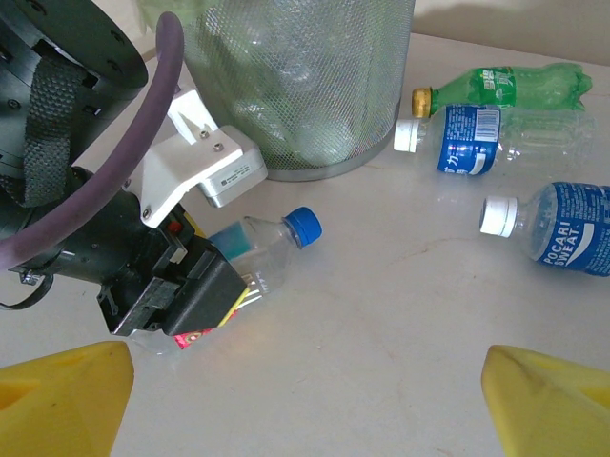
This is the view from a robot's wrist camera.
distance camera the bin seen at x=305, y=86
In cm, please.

30.3 centimeters

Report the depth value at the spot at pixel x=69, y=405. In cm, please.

7.1 centimeters

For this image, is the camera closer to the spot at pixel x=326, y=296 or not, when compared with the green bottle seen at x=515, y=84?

yes

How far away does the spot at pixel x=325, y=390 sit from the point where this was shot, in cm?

25.9 centimeters

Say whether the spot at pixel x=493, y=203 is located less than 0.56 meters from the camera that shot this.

yes

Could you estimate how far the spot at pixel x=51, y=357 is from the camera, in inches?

3.2 inches

